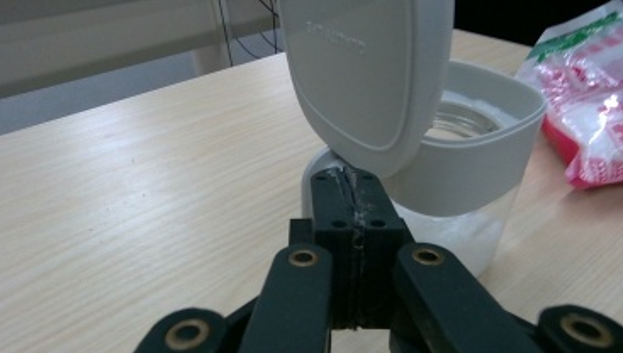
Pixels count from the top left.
Question: What's the depth to the spot at (428, 274)?
Answer: The spot at (428, 274) lies at roughly 6.8cm from the camera.

Question: Give me the range from the camera to the spot at (206, 111).
Answer: The depth of the spot at (206, 111) is 39.4cm.

Question: Depth of the raised lid at (369, 55) from the viewer?
Answer: The raised lid at (369, 55) lies at roughly 10.7cm from the camera.

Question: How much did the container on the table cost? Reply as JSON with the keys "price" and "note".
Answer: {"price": null, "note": "The photo can't show what the container cost."}

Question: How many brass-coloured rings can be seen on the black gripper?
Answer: There are four brass-coloured rings on the gripper.

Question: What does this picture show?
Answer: A black robotic gripper is in front of an open container with a grey flip-up lid on a light wooden table, with a pink and white plastic bag off to the right.

